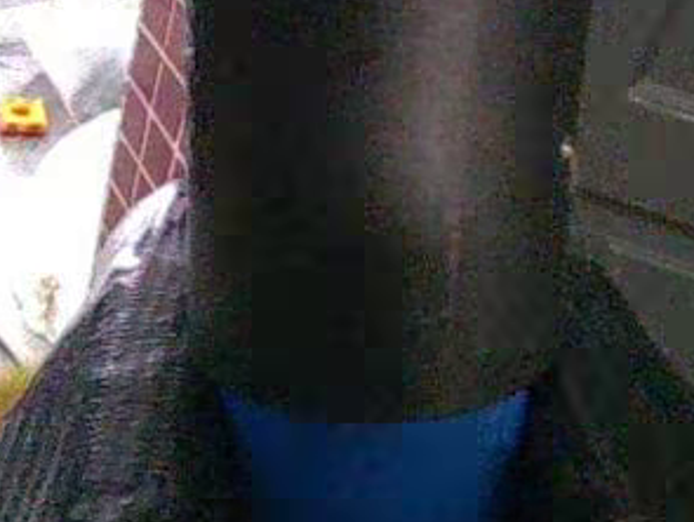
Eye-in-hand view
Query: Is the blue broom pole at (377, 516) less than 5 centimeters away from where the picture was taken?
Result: No.
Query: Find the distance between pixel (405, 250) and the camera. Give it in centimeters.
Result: Depth: 5.8 centimeters.
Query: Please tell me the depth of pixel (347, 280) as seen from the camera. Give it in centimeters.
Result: That's 5.8 centimeters.
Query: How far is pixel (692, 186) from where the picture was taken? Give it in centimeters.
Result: Somewhere near 61.5 centimeters.
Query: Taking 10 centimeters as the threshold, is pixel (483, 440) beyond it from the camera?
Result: No.
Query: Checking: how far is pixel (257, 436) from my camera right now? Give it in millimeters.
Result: Roughly 63 millimeters from the viewpoint.
